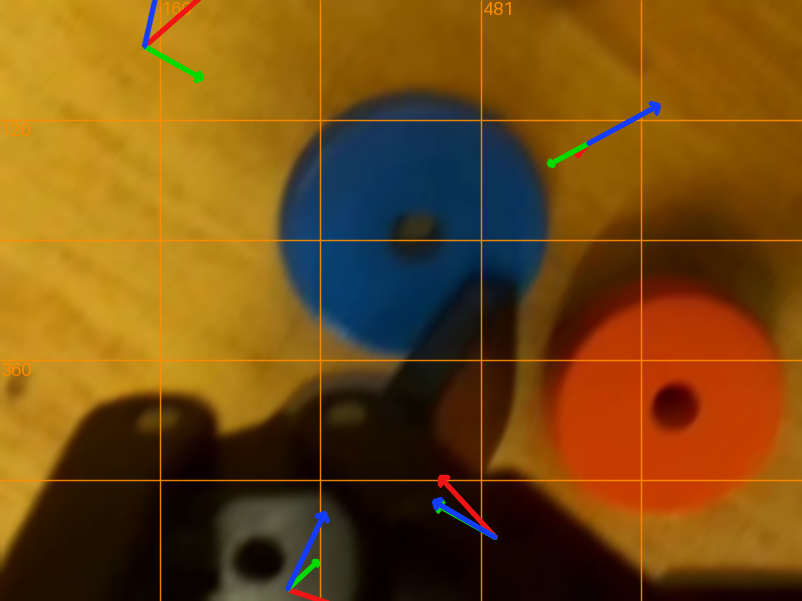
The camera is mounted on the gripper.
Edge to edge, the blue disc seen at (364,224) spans 3.7 centimeters.
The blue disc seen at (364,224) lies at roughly 15.1 centimeters from the camera.
